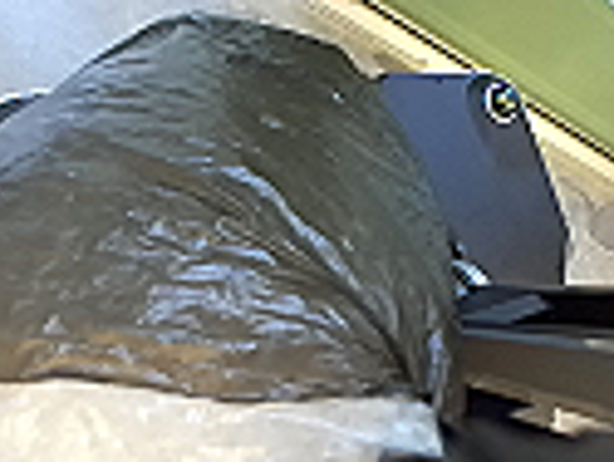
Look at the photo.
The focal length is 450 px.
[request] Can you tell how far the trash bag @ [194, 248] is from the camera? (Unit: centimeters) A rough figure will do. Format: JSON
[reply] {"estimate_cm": 14}
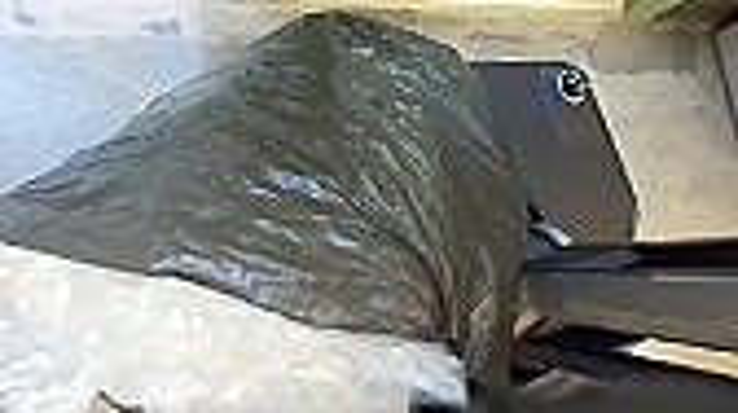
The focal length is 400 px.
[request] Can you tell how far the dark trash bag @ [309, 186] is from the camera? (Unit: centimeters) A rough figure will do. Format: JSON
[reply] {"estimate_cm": 15}
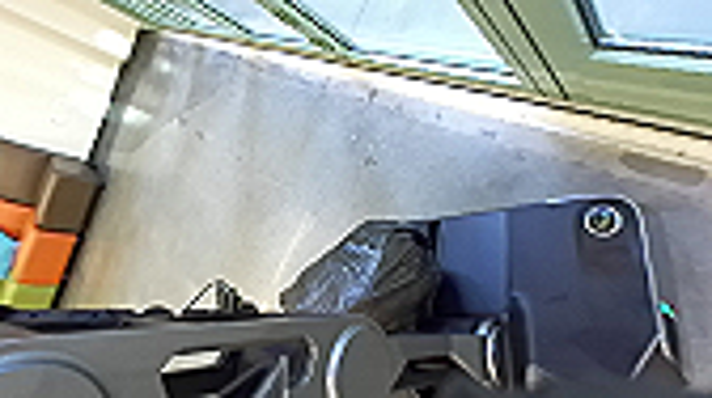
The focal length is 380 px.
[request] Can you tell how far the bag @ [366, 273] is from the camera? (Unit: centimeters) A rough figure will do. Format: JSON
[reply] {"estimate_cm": 72}
